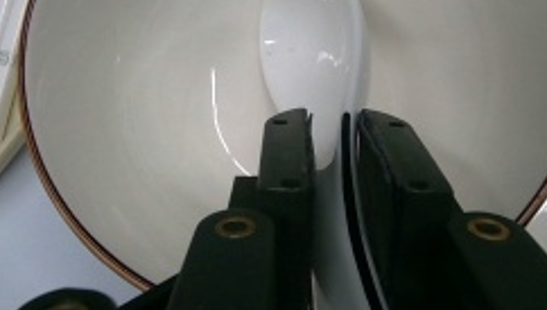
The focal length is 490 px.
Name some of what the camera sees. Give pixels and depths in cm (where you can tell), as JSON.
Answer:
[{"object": "white ceramic spoon", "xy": [315, 50]}, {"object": "white bowl", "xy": [152, 55], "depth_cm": 17.1}]

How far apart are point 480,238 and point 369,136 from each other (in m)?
0.033

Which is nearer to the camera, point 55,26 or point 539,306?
point 539,306

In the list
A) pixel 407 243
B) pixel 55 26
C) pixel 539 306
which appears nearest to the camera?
pixel 539 306

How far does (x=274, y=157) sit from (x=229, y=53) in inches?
3.81

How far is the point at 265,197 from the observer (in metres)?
0.078

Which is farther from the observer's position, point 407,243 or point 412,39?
point 412,39

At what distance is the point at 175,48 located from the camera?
0.173m

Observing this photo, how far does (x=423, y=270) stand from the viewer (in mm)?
77

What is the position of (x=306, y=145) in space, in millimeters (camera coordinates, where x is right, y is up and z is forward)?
(6, 2, 93)

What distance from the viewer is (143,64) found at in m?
0.169

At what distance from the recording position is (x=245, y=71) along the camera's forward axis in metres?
0.176

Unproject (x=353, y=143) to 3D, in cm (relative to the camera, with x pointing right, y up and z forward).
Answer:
(1.7, 0.2, 10.1)

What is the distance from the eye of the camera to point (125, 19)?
16.4cm

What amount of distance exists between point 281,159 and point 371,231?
0.020 metres

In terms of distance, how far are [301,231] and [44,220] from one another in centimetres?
15.1

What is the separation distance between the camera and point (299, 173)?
0.272ft

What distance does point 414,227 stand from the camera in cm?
7.5
